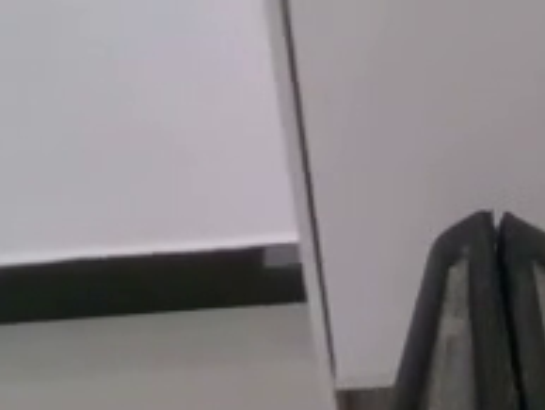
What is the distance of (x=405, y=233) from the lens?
0.49 metres

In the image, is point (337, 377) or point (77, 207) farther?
point (77, 207)

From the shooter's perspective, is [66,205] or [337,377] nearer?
[337,377]

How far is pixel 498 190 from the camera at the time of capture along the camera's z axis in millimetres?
470

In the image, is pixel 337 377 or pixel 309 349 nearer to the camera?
pixel 337 377

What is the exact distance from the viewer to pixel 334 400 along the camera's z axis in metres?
0.56

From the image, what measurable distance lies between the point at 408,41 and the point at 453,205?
0.10 m

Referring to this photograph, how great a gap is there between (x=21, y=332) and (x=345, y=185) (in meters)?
0.41

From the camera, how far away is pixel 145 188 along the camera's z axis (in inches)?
28.87

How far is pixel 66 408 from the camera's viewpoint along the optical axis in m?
0.72

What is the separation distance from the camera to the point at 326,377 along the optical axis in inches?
21.51

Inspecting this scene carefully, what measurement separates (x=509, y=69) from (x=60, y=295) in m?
0.47

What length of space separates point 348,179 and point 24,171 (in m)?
0.34

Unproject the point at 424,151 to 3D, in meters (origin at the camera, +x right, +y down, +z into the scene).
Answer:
(0.076, -0.027, 0.458)

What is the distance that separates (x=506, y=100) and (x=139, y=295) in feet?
1.38

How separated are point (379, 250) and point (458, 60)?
11.4 cm

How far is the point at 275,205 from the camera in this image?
2.422ft

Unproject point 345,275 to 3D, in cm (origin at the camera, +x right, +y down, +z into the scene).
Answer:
(4.0, 3.9, 50.2)

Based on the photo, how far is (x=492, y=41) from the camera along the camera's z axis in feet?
1.39

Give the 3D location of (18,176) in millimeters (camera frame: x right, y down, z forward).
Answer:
(-187, -19, 734)

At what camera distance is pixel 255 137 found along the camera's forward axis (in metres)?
0.70
